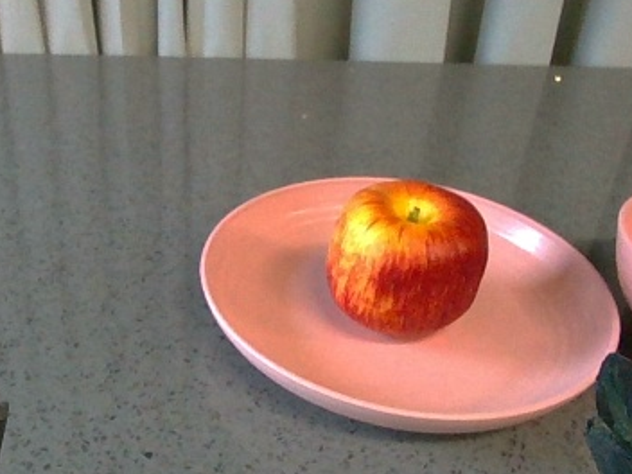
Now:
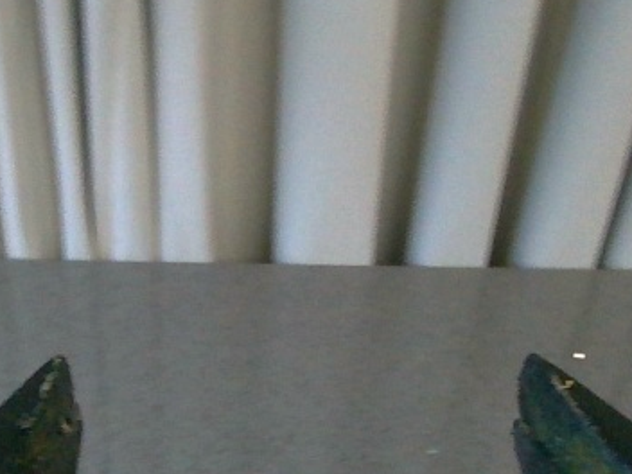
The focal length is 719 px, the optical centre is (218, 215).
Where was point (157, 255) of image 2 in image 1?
[243, 53]
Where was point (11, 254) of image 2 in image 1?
[110, 51]
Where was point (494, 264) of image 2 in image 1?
[559, 64]
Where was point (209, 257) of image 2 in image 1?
[291, 55]
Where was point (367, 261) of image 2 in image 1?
[439, 59]
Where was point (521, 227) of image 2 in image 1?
[583, 32]
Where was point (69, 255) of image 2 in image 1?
[162, 53]
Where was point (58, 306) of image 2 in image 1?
[160, 85]
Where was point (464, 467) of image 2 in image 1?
[543, 177]
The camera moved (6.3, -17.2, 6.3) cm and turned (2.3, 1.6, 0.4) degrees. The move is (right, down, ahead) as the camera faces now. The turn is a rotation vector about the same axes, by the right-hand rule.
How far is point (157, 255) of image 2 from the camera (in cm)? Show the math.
Same point in image 1: (243, 53)
Lens distortion: small
Corrected for the turn = (243, 53) rotated by (-2.3, -1.6, -0.4) degrees = (222, 83)
Parallax in y = 83 - 255 = -172 px
Pixels from centre = 83 - 215 = -132 px
Depth = (focal length × move down - pixels from centre × move ahead) / parallax = (719 × (-17.2) - (-132) × 6.3) / (-172) = (-12366.8 - (-831.6)) / (-172) = -11535.2 / (-172) = 67.1 cm
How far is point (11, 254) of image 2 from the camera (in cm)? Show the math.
Same point in image 1: (110, 51)
Lens distortion: small
Corrected for the turn = (110, 51) rotated by (-2.3, -1.6, -0.4) degrees = (89, 81)
Parallax in y = 81 - 254 = -173 px
Pixels from centre = 81 - 215 = -134 px
Depth = (focal length × move down - pixels from centre × move ahead) / parallax = (719 × (-17.2) - (-134) × 6.3) / (-173) = (-12366.8 - (-844.2)) / (-173) = -11522.6 / (-173) = 66.6 cm
